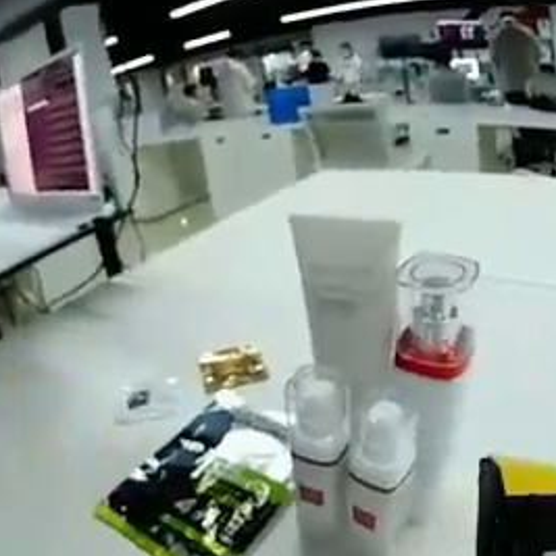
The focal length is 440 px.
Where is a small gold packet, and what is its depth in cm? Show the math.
Location: (232, 367)
Opposite edges: (201, 374), (264, 359)
Apparent span = sqrt((264 - 201)^2 + (374 - 359)^2) = 65 px
Real span ≈ 6.6 cm
Distance from the camera = focal length * real span / apparent span = 440 * 6.6 / 65 = 44.7 cm
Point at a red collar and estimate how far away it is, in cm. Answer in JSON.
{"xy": [432, 367], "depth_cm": 18.9}
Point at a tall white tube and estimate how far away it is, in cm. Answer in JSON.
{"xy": [348, 305], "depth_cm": 22.3}
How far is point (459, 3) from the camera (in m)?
4.07
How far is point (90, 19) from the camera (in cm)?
423.7
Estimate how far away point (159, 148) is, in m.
3.69
